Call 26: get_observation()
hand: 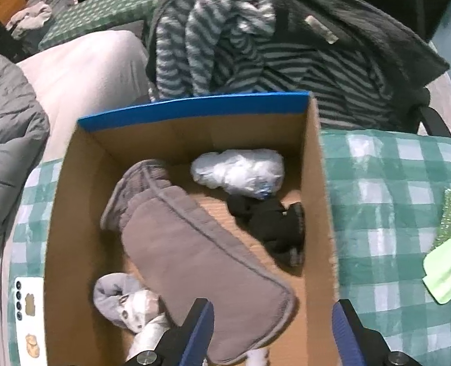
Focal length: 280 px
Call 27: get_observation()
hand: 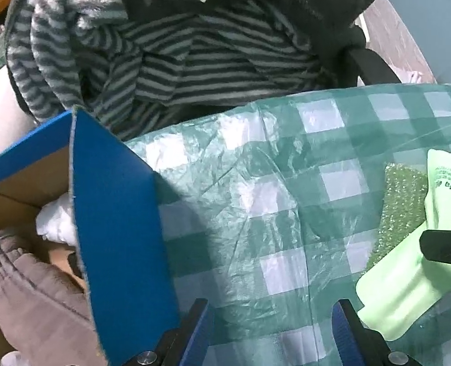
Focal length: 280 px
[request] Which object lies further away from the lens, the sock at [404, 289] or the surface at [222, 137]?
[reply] the surface at [222, 137]
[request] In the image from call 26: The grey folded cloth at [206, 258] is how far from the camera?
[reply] around 23.9 centimetres
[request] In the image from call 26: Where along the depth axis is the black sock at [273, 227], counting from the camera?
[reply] around 24.6 centimetres
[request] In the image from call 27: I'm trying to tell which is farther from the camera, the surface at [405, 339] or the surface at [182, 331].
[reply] the surface at [405, 339]
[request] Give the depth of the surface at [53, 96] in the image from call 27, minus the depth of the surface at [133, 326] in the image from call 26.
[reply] 11.0 centimetres
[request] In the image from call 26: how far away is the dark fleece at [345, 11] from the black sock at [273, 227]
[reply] around 35.5 centimetres
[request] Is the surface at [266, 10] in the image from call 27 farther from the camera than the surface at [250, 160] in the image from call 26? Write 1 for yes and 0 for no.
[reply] 1
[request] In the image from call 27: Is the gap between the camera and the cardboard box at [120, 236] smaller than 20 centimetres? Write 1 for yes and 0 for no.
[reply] 1
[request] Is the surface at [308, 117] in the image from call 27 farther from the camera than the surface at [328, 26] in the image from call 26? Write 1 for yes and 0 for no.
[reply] 0
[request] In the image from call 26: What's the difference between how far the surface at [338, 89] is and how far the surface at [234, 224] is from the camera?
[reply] around 18.6 centimetres
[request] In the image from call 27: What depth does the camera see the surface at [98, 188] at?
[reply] around 13.3 centimetres
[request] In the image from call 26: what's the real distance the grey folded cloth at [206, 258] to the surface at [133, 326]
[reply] around 9.1 centimetres
